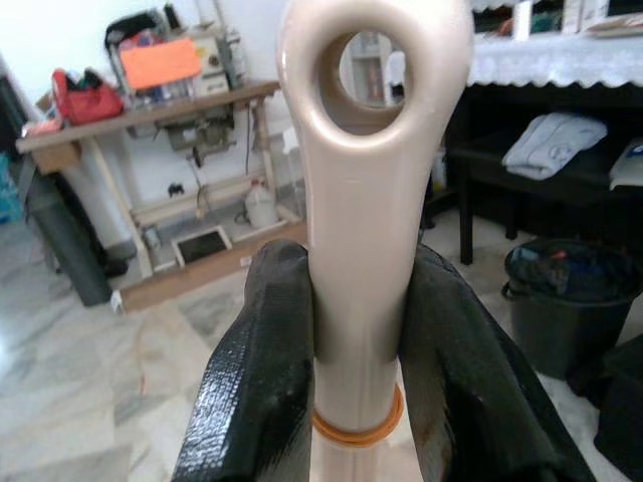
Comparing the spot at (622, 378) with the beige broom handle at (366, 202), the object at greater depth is the spot at (622, 378).
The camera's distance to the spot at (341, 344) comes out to 85 mm.
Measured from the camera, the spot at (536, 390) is 61 mm away.
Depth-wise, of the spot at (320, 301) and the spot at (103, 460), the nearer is the spot at (320, 301).
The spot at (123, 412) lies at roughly 1204 mm from the camera.
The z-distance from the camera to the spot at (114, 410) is 1219 mm.
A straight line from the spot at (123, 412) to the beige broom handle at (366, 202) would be 1388 mm long.
